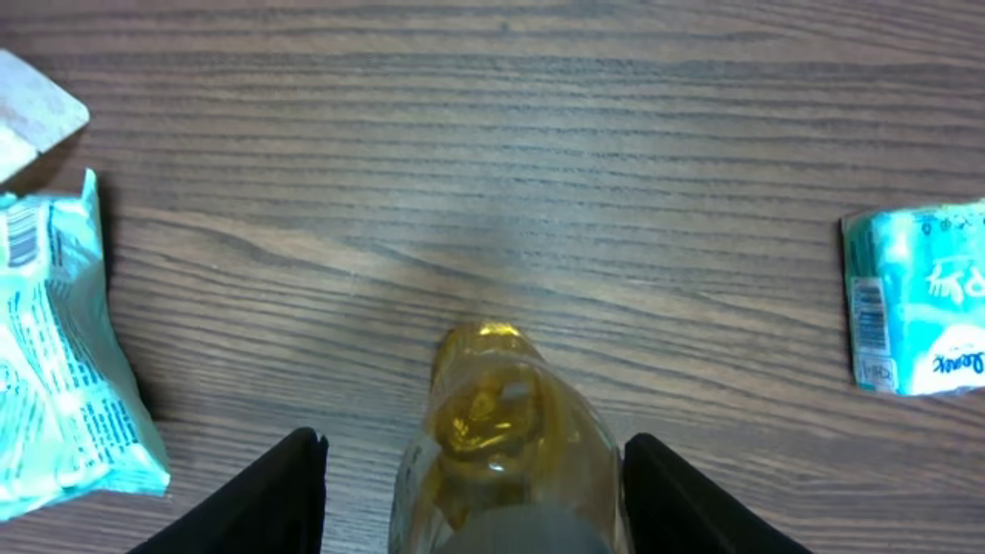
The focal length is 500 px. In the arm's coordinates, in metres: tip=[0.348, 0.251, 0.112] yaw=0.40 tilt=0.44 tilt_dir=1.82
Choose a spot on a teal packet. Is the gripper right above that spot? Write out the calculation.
Teal packet: pixel (914, 246)
Spot straight below the gripper: (469, 359)
Gap right in the picture ~ 0.174 m
Gap up in the picture ~ 0.048 m
Picture right, in the arm's axes = (cos(yaw), sin(yaw)) = (cos(0.40), sin(0.40)) = (0.921, 0.389)
Picture up, in the arm's axes = (-sin(yaw), cos(yaw)) = (-0.389, 0.921)
Move = gap right * picture right + gap up * picture up = 0.174 * (0.921, 0.389) + 0.048 * (-0.389, 0.921) = (0.142, 0.112) m
New position = tip + move = (0.348, 0.251) + (0.142, 0.112) = (0.490, 0.363) m
Length of the move = sqrt(0.142**2 + 0.112**2) = 0.181 m
Lined up (within 0.02 m)? 0.181 >= 0.02, so no
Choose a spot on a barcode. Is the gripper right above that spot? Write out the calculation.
Barcode: pixel (867, 287)
Spot straight below the gripper: (469, 359)
Gap right in the picture ~ 0.166 m
Gap up in the picture ~ 0.032 m
Picture right, in the arm's axes = (cos(yaw), sin(yaw)) = (cos(0.40), sin(0.40)) = (0.921, 0.389)
Picture up, in the arm's axes = (-sin(yaw), cos(yaw)) = (-0.389, 0.921)
Move = gap right * picture right + gap up * picture up = 0.166 * (0.921, 0.389) + 0.032 * (-0.389, 0.921) = (0.140, 0.094) m
New position = tip + move = (0.348, 0.251) + (0.140, 0.094) = (0.488, 0.345) m
Length of the move = sqrt(0.140**2 + 0.094**2) = 0.169 m
Lined up (within 0.02 m)? 0.169 >= 0.02, so no
